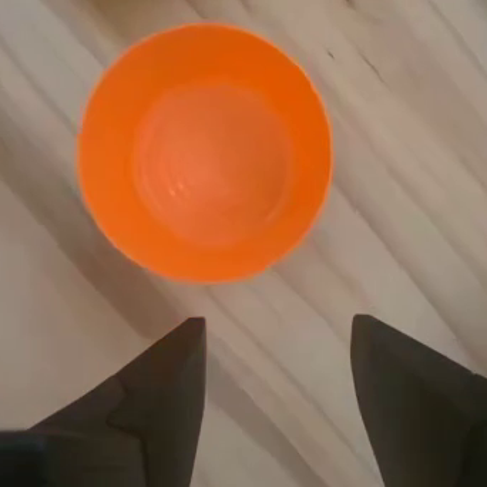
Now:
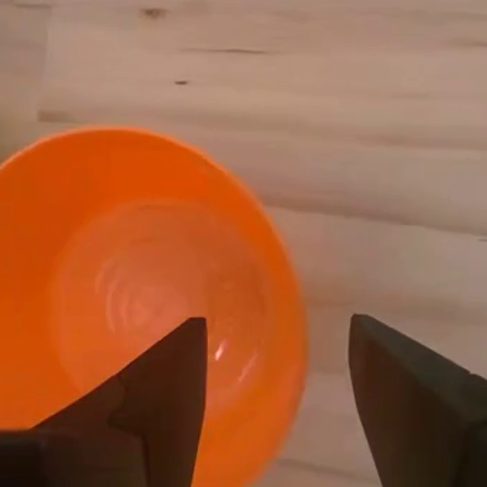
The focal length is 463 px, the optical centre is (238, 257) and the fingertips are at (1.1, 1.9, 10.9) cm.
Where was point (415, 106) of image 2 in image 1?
[424, 175]
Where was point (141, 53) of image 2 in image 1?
[323, 15]
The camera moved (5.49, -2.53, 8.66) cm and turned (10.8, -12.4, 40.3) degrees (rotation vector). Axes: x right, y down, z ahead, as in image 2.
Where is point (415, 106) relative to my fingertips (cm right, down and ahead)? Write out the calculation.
In image 1: (424, 175)
Lens distortion: small
With the camera's turn undone = (424, 175) rotated by (-10.8, 12.4, -40.3) degrees = (456, 112)
Shift in x = 456 - 415 = 41 px
Pixels from centre = 456 - 238 = 218 px
Depth = (focal length · move right - pixels from centre · move ahead) / shift = (463 · 5.49 - 218 · 8.66) / 41 = (2541.87 - 1887.88) / 41 = 653.99 / 41 = 16.0 cm
Right of the camera = (x - centre x) · depth / focal length = (415 - 238) · 16.0 / 463 = 6.1 cm
Down from the camera = (y - centre y) · depth / focal length = (106 - 257) · 16.0 / 463 = -5.2 cm
Offset = (right, down, depth) - fingertips = (6.1, -5.2, 16.0) - (1.1, 1.9, 10.9) = (5.0, -7.1, 5.1) cm
If I closed now, would that point be between the fingertips? no
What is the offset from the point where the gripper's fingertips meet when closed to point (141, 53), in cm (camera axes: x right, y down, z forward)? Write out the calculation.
In image 1: (323, 15)
Lens distortion: small
With the camera's turn undone = (323, 15) rotated by (-10.8, 12.4, -40.3) degrees = (270, 77)
Shift in x = 270 - 141 = 129 px
Pixels from centre = 270 - 238 = 32 px
Depth = (focal length · move right - pixels from centre · move ahead) / shift = (463 · 5.49 - 32 · 8.66) / 129 = (2541.87 - 277.12) / 129 = 2264.75 / 129 = 17.6 cm
Right of the camera = (x - centre x) · depth / focal length = (141 - 238) · 17.6 / 463 = -3.7 cm
Down from the camera = (y - centre y) · depth / focal length = (53 - 257) · 17.6 / 463 = -7.8 cm
Offset = (right, down, depth) - fingertips = (-3.7, -7.8, 17.6) - (1.1, 1.9, 10.9) = (-4.8, -9.7, 6.7) cm
If I closed now, would that point be between the fingertips? no
